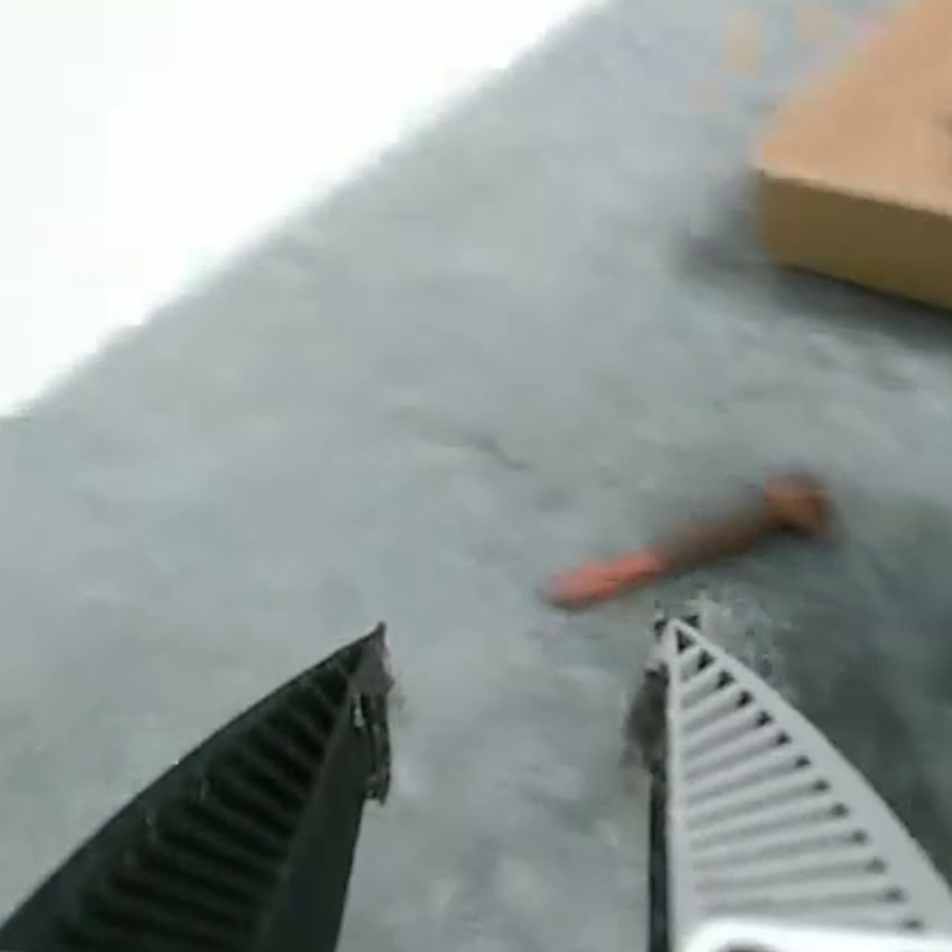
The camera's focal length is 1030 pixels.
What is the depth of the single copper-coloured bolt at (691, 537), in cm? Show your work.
True size ≈ 7.5 cm
Opposite edges: (549, 583), (826, 495)
Apparent size = √((826 - 549)² + (583 - 495)²) = 291 px
Distance from the camera = focal length × true size / apparent size = 1030 × 7.5 / 291 = 26.5 cm
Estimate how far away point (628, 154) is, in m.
0.384
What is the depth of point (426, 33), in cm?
44.8
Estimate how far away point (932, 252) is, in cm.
27.8
